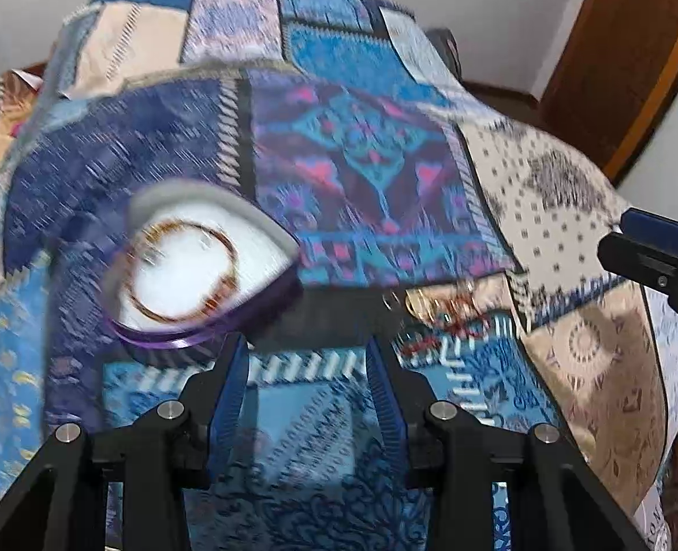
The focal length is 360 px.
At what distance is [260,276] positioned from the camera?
0.169 meters

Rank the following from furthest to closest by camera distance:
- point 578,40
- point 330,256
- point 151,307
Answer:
1. point 578,40
2. point 330,256
3. point 151,307

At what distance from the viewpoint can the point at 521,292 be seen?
9.63 inches

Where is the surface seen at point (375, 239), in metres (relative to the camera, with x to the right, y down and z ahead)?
(0.024, -0.024, 0.238)

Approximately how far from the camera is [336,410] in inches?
6.30

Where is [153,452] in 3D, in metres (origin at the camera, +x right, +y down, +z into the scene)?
(-0.038, 0.038, 0.061)

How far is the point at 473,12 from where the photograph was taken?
1319mm

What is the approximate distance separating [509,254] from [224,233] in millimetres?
218

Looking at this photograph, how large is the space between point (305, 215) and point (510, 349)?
160mm

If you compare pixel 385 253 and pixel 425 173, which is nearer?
pixel 385 253

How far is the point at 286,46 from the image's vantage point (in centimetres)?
50.7

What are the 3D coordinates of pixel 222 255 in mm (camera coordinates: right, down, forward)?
(-60, -10, 175)

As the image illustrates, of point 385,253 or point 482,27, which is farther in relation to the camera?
point 482,27

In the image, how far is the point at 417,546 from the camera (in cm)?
12.1

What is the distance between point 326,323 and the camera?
19.2 centimetres

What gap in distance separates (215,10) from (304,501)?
727 mm

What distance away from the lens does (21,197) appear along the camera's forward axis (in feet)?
0.606

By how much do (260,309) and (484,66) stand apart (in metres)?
2.085

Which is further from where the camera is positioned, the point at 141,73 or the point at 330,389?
the point at 141,73

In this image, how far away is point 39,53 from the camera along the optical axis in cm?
83.8

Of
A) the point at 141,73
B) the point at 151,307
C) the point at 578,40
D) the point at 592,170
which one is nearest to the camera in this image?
the point at 151,307

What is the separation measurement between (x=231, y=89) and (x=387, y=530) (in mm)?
324

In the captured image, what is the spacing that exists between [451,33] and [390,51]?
1.091 m
